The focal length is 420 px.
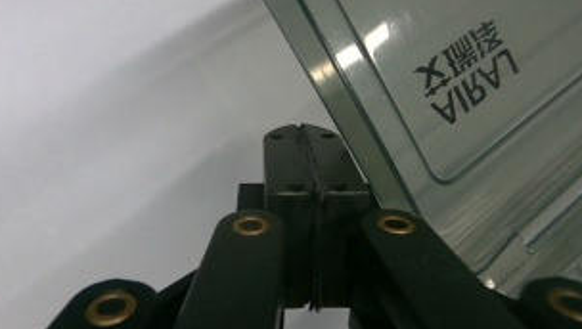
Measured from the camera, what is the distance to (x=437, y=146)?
0.396 ft

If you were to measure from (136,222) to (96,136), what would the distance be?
2.9 cm

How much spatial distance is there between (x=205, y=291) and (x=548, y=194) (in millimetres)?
105

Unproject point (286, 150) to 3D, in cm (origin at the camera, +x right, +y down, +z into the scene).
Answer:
(-0.1, -0.3, 10.2)

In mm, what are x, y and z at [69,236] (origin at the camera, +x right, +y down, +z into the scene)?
(-60, 20, 109)

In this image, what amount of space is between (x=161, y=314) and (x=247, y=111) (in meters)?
0.08

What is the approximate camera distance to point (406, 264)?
6.7cm

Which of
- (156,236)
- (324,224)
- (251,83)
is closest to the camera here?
(324,224)

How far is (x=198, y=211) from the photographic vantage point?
11.7cm

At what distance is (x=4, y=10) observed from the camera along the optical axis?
128 mm

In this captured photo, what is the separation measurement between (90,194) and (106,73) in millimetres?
39

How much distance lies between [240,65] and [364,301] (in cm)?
8.5

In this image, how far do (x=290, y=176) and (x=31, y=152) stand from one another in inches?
3.08

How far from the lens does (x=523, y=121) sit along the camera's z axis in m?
0.13

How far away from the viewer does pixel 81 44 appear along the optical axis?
128mm

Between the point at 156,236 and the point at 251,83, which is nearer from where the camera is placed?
the point at 156,236

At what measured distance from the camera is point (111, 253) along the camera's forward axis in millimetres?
109

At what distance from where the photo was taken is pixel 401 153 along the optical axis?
11.7 cm

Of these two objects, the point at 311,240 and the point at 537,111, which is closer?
the point at 311,240

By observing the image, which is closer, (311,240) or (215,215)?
(311,240)

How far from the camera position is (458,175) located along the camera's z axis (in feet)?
0.39

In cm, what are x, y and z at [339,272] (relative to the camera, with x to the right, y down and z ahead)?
(1.0, 2.2, 8.4)

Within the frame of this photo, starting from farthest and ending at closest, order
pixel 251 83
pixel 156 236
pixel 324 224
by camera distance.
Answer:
1. pixel 251 83
2. pixel 156 236
3. pixel 324 224
